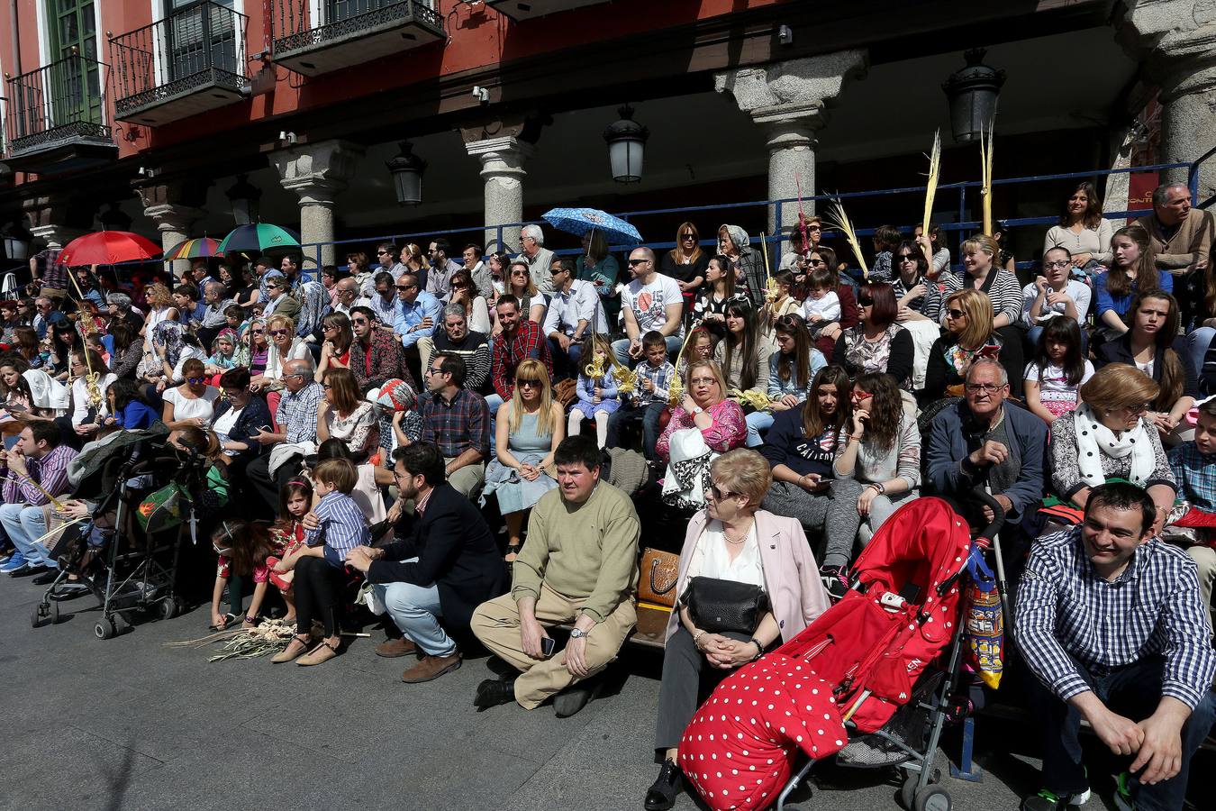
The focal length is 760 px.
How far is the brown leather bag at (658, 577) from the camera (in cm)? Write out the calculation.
Endpoints: (658, 549), (658, 605)
Real size ≈ 31.8 cm
Size in pixels = 605 - 549 = 56 px
Depth = focal length · real size / size in pixels = 760 · 31.8 / 56 = 431.6 cm
